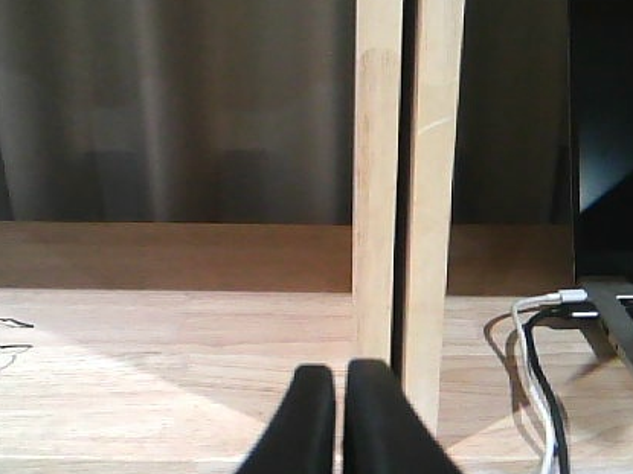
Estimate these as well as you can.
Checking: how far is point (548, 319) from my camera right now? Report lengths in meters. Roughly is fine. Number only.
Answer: 0.51
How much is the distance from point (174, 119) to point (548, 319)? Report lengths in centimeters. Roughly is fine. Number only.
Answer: 39
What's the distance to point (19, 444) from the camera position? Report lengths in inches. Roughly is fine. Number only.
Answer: 16
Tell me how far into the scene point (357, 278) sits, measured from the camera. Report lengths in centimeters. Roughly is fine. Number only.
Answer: 35
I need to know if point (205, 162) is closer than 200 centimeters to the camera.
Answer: Yes.
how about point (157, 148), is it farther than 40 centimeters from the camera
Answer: Yes.
